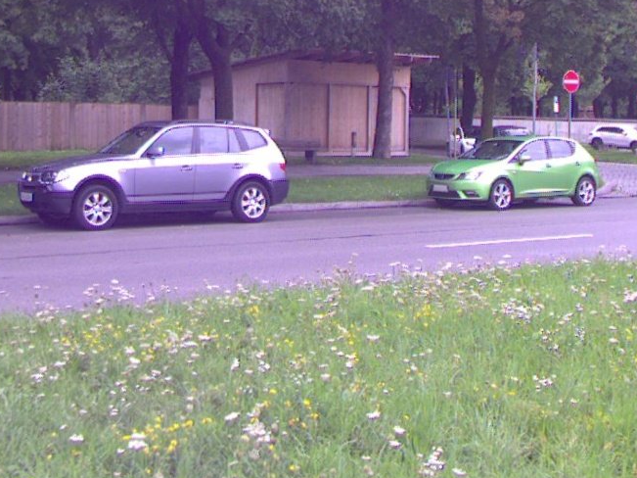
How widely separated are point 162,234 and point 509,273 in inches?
224

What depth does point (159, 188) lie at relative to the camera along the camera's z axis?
585 inches

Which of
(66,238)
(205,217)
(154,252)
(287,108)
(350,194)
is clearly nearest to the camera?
(154,252)

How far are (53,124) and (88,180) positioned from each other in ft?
75.7

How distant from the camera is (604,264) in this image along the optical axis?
8.56 metres

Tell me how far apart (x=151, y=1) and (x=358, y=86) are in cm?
1498

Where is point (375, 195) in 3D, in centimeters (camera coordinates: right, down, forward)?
(111, -88, 2002)

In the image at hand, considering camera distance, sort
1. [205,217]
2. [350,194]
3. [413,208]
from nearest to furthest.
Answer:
1. [205,217]
2. [413,208]
3. [350,194]

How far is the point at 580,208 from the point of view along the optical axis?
57.9 feet

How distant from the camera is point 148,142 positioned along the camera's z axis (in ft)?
48.2

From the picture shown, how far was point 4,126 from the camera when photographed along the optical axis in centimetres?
3478

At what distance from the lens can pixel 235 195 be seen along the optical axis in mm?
15787

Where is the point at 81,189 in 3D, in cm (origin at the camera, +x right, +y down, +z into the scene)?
(-356, -70, 1414)

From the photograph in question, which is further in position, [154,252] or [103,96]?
[103,96]

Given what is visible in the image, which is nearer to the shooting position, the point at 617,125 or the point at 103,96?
the point at 103,96

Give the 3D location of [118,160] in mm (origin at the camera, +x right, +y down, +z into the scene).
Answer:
(-3057, -1147, 14429)

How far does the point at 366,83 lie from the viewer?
1470 inches

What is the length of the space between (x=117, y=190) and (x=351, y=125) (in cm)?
2347

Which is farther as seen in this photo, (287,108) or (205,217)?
(287,108)

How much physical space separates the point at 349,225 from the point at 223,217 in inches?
87.0

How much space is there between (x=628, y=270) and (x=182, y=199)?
341 inches

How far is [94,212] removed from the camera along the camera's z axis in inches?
559

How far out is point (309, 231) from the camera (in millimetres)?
13085
